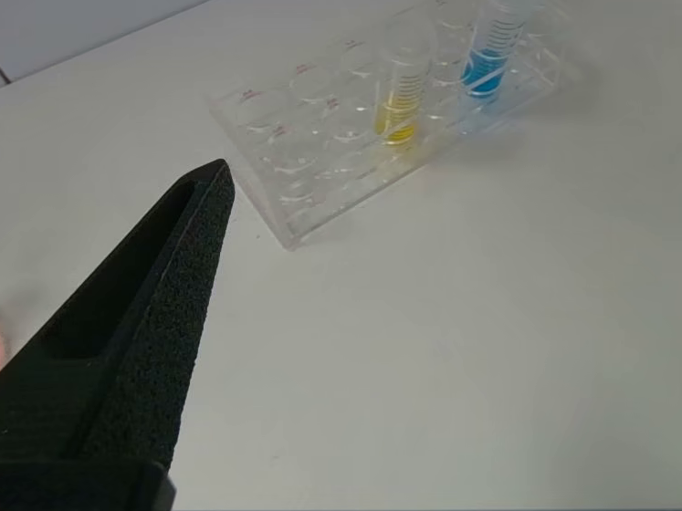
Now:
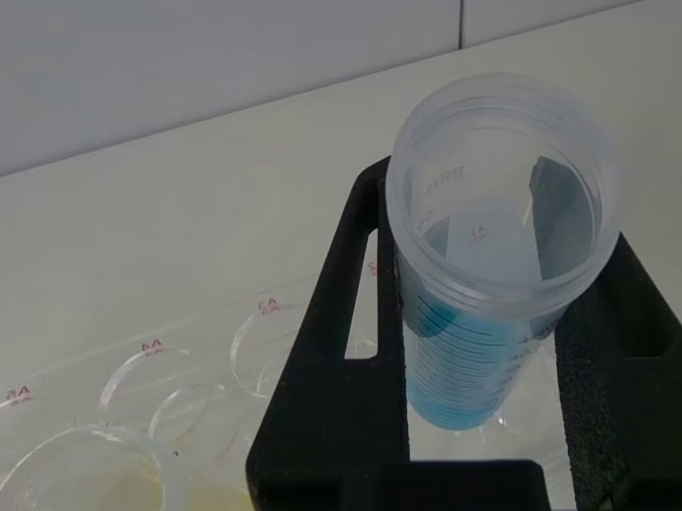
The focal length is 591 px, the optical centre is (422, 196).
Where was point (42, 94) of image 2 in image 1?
out of view
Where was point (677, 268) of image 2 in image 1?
[575, 14]
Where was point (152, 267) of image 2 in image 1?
[280, 56]
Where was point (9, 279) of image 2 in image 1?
[195, 75]
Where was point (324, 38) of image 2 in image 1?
out of view
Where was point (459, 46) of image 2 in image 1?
out of view
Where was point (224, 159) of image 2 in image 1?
out of view
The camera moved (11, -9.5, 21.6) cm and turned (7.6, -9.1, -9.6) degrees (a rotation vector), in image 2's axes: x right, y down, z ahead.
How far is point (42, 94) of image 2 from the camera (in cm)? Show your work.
Same point in image 1: out of view, so can't triangulate
Depth ≈ 30.5 cm
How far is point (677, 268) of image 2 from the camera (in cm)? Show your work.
Same point in image 1: (575, 14)
Lens distortion: small
Corrected for the turn = (575, 14) rotated by (-7.6, 9.1, 9.6) degrees = (697, 125)
Shift in y = 125 − 268 = -143 px
Pixels from centre = 125 − 196 = -71 px
Depth = (focal length × move down − pixels from centre × move ahead) / shift = (591 × (-9.5) − (-71) × 21.6) / (-143) = (-5614.5 − (-1533.6)) / (-143) = -4080.9 / (-143) = 28.5 cm
